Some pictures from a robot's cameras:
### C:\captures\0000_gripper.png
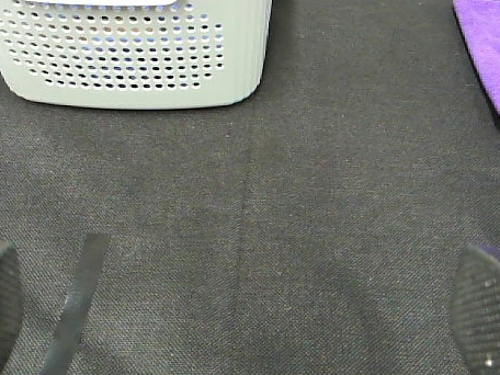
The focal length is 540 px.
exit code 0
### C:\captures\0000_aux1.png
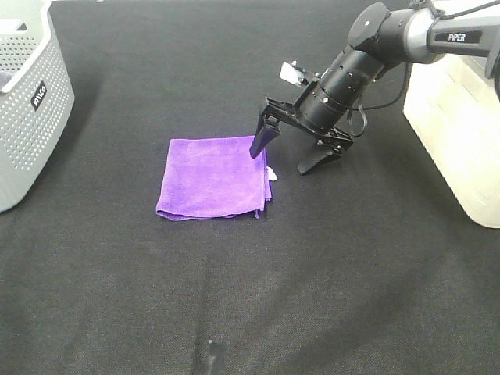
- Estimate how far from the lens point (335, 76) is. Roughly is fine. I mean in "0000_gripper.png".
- around 480 mm
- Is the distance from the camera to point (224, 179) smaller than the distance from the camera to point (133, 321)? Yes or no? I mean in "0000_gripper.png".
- no
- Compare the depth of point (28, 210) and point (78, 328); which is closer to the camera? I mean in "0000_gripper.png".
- point (78, 328)
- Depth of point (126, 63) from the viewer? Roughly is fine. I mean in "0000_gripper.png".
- around 411 mm
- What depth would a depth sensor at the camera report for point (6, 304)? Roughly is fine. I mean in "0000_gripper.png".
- around 108 mm
